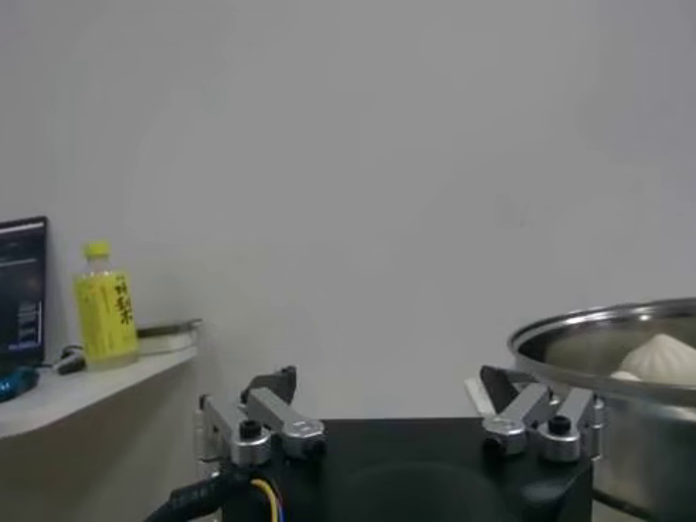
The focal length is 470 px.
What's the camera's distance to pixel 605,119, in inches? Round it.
Approx. 26 in
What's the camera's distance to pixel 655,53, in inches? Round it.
Approx. 26 in
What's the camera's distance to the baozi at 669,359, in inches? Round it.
Approx. 15 in
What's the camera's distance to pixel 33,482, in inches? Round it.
Approx. 32 in
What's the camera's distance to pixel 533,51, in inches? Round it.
Approx. 27 in
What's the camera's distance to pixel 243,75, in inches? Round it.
Approx. 30 in
